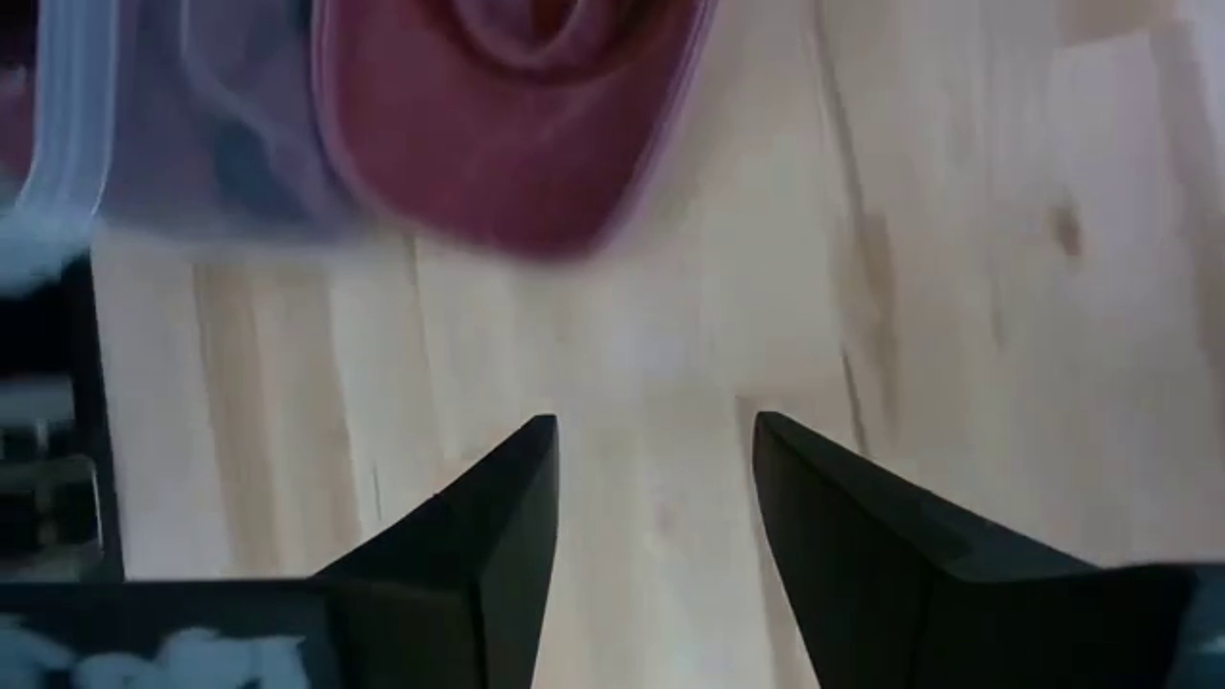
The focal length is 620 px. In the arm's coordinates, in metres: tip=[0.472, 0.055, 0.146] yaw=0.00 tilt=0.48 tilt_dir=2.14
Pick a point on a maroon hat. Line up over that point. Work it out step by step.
Maroon hat: pixel (494, 102)
Spot straight below the gripper: (733, 406)
Error right in the picture ≈ -0.096 m
Error up in the picture ≈ 0.126 m
Picture right, in the arm's axes = (cos(yaw), sin(yaw)) = (cos(0.00), sin(0.00)) = (1.000, 0.000)
Picture up, in the arm's axes = (-sin(yaw), cos(yaw)) = (0.000, 1.000)
Move = error right × picture right + error up × picture up = -0.096 × (1.000, 0.000) + 0.126 × (0.000, 1.000) = (-0.096, 0.126) m
Target = tip + move = (0.472, 0.055) + (-0.096, 0.126) = (0.376, 0.181) m
Distance to move = √((-0.096)² + 0.126²) = 0.158 m
Already lined up (within 0.02 m)? 0.158 ≥ 0.02, so no
